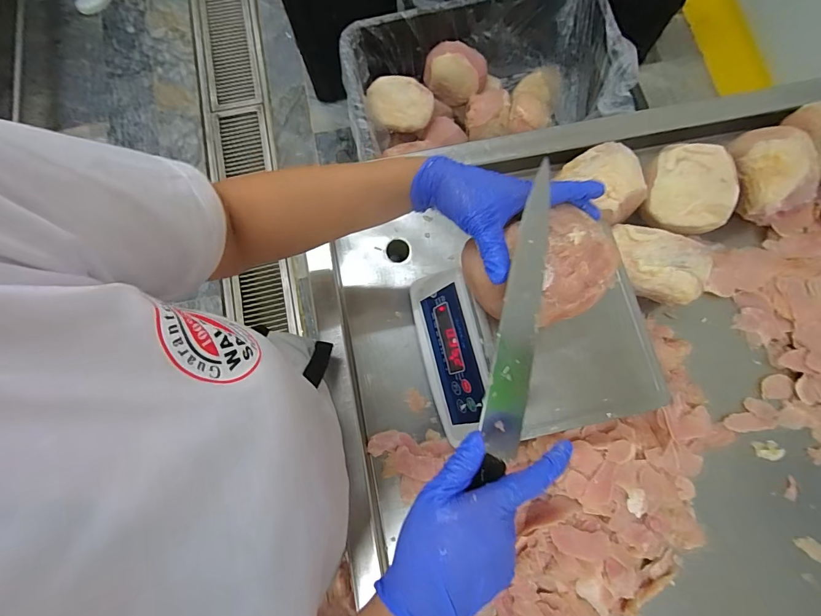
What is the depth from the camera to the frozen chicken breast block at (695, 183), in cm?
56.0
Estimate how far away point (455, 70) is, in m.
0.82
